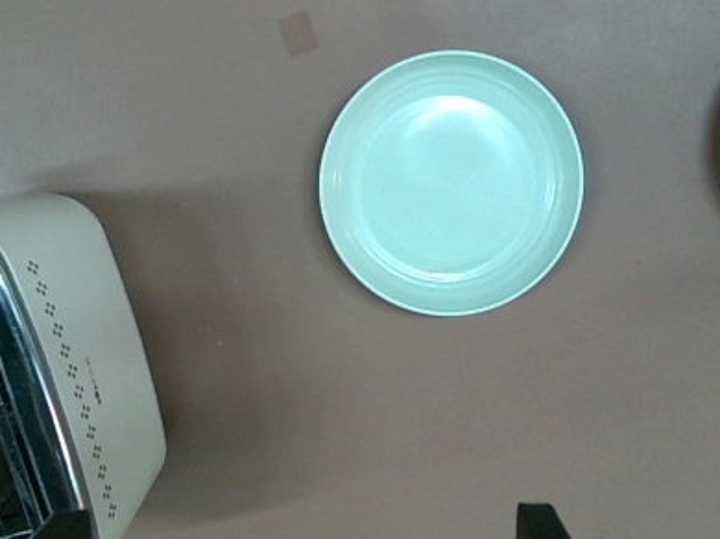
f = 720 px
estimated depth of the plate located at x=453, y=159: 55.1cm.
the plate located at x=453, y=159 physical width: 20.0cm.
